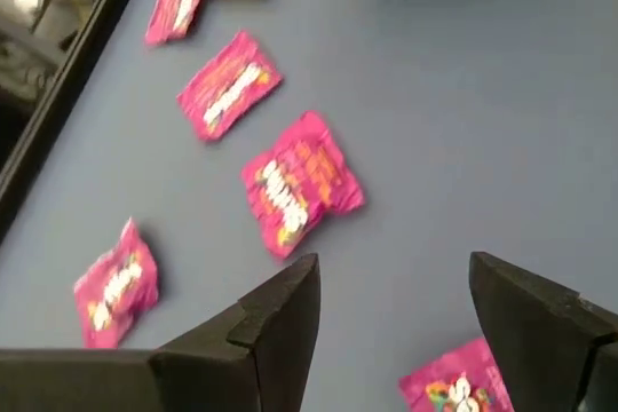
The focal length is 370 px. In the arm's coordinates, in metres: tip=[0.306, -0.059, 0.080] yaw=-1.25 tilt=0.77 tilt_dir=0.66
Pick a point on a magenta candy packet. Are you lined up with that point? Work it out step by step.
Magenta candy packet: at (237, 78)
Where the gripper would land if lowered vertically: (433, 306)
Gap right in the image ~ -0.141 m
Gap up in the image ~ 0.183 m
Image right, in the arm's axes = (cos(yaw), sin(yaw)) = (cos(-1.25), sin(-1.25)) = (0.315, -0.949)
Image up, in the arm's axes = (-sin(yaw), cos(yaw)) = (0.949, 0.315)
Move = gap right * image right + gap up * image up = -0.141 * (0.315, -0.949) + 0.183 * (0.949, 0.315) = (0.129, 0.191) m
Goal = tip + move = (0.306, -0.059) + (0.129, 0.191) = (0.435, 0.132) m
Length of the move = sqrt(0.129**2 + 0.191**2) = 0.230 m
Lined up (within 0.02 m)? 0.230 >= 0.02, so no
